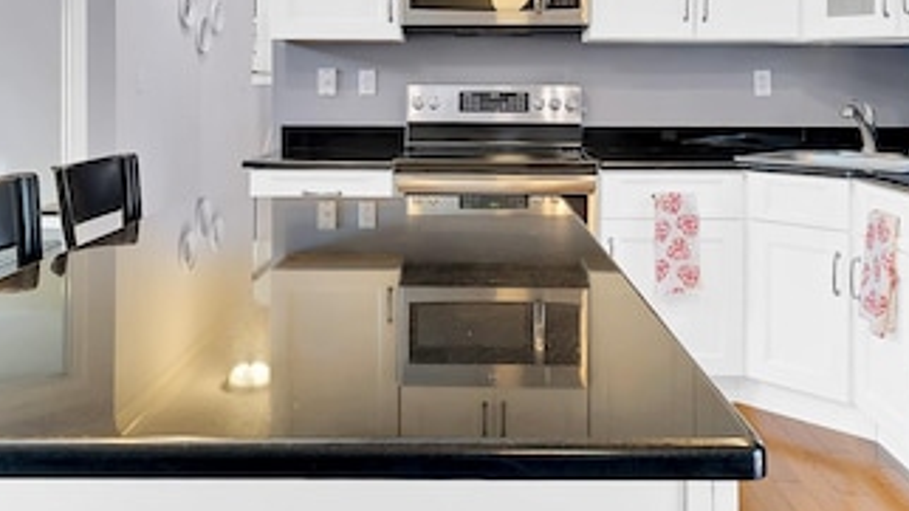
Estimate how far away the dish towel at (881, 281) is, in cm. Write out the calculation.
Edges: (883, 210), (876, 337)
Real span ≈ 36.9 cm
Apparent span = √((883 - 876)² + (337 - 210)²) = 127 px
Focal length ≈ 1130 px
Distance from the camera = focal length · real span / apparent span = 1130 · 36.9 / 127 = 328.3 cm
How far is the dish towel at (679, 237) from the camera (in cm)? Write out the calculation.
Edges: (677, 190), (676, 296)
Real span ≈ 36.2 cm
Apparent span = √((677 - 676)² + (296 - 190)²) = 106 px
Distance from the camera = focal length · real span / apparent span = 1130 · 36.2 / 106 = 385.9 cm
